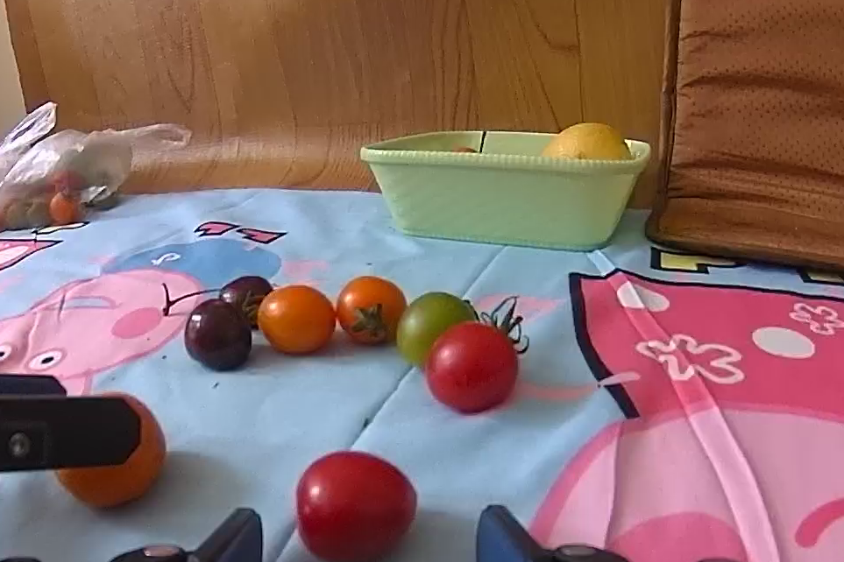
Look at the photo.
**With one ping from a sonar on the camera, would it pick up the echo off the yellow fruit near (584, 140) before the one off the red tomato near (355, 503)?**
no

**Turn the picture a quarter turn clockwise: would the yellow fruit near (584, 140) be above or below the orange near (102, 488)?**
below

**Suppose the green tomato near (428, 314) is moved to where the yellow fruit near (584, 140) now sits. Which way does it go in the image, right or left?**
right

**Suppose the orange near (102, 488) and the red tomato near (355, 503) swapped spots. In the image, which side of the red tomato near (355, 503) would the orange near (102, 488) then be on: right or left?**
right

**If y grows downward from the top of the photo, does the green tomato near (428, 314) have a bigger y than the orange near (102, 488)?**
no

